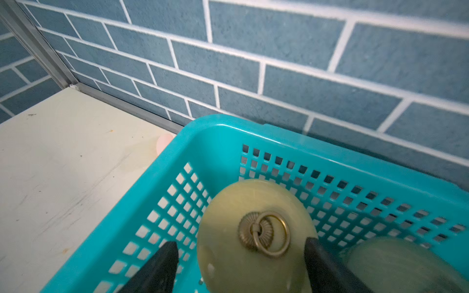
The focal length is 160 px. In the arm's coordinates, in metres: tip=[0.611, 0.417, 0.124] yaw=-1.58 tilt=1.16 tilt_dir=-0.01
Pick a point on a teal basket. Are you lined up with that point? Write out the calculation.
Teal basket: at (364, 197)
Spot straight below the gripper: (236, 245)
Error right in the image ≈ 0.104 m
Error up in the image ≈ 0.037 m
Image right, in the arm's axes = (cos(yaw), sin(yaw)) = (cos(-1.58), sin(-1.58)) = (-0.009, -1.000)
Image up, in the arm's axes = (-sin(yaw), cos(yaw)) = (1.000, -0.009)
Move = error right × image right + error up × image up = 0.104 × (-0.009, -1.000) + 0.037 × (1.000, -0.009) = (0.036, -0.104) m
New position = tip + move = (0.611, 0.417) + (0.036, -0.104) = (0.647, 0.313) m
Distance to move = √(0.036² + (-0.104)²) = 0.110 m
Lined up (within 0.02 m)? 0.110 ≥ 0.02, so no
